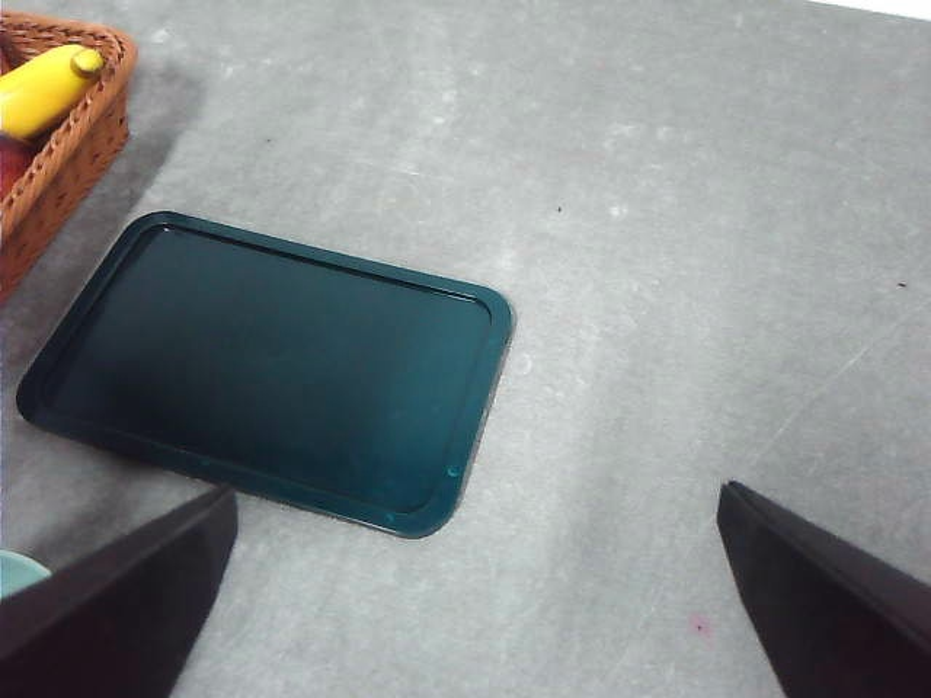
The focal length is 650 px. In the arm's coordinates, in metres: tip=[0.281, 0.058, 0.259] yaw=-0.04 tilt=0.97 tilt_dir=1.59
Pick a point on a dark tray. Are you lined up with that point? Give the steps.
Dark tray: at (278, 365)
Where the gripper would land, going straight down: (507, 681)
Error right in the image ≈ -0.136 m
Error up in the image ≈ 0.169 m
Image right, in the arm's axes = (cos(yaw), sin(yaw)) = (cos(-0.04), sin(-0.04)) = (0.999, -0.040)
Image up, in the arm's axes = (-sin(yaw), cos(yaw)) = (0.040, 0.999)
Move = error right × image right + error up × image up = -0.136 × (0.999, -0.040) + 0.169 × (0.040, 0.999) = (-0.129, 0.174) m
Target = tip + move = (0.281, 0.058) + (-0.129, 0.174) = (0.152, 0.232) m
Distance to move = √((-0.129)² + 0.174²) = 0.217 m
Lined up (within 0.02 m)? 0.217 ≥ 0.02, so no
